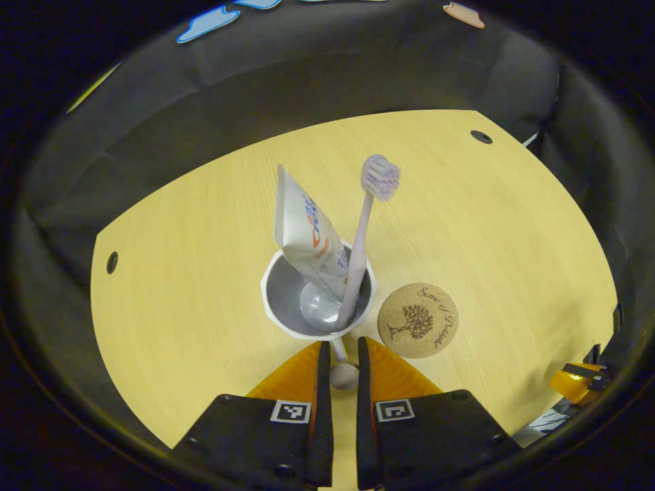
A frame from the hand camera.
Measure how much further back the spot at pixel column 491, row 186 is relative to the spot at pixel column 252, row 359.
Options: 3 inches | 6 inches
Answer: 3 inches
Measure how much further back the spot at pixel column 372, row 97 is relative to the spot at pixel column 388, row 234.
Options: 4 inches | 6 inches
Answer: 4 inches
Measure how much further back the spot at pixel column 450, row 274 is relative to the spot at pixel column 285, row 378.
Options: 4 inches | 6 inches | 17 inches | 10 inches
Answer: 6 inches
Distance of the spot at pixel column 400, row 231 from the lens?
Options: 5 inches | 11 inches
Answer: 11 inches
